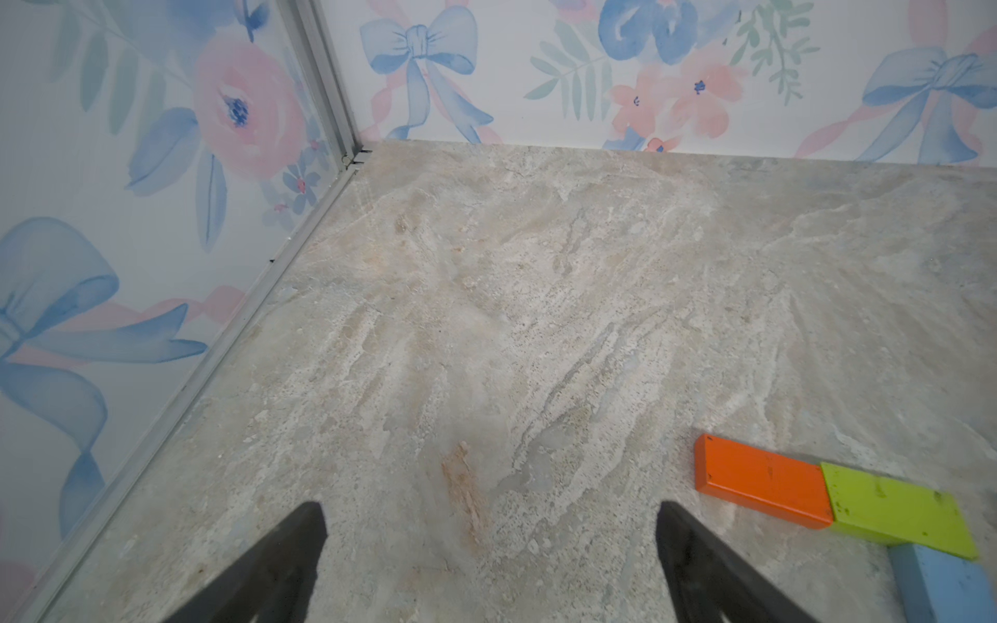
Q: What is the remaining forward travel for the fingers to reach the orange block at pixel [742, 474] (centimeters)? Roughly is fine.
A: 7 centimeters
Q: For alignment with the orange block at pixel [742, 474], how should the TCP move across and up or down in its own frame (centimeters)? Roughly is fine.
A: right by 14 centimeters and down by 7 centimeters
